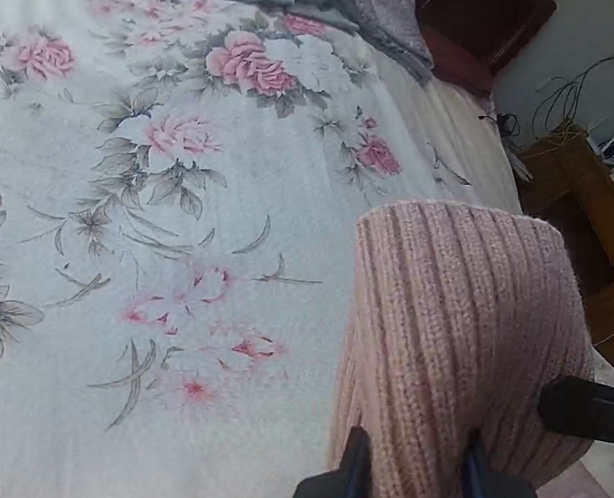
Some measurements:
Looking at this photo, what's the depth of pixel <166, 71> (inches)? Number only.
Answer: 21.5
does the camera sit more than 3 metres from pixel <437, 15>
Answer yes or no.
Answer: no
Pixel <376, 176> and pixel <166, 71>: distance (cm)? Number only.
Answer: 34.4
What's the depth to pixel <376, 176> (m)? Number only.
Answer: 0.651
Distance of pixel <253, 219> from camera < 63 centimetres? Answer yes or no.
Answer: yes
